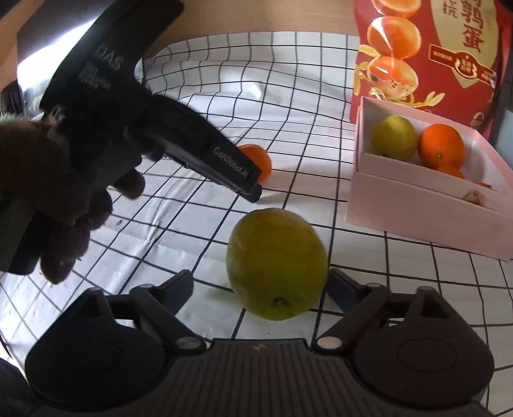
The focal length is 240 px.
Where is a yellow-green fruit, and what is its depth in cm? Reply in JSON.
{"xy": [276, 259], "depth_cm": 10.6}
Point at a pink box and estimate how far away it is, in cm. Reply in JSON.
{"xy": [407, 199], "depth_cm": 15.9}
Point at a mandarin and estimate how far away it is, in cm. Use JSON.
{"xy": [441, 147], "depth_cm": 21.1}
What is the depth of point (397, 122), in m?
0.236
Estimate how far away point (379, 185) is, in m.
0.162
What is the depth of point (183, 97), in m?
0.418
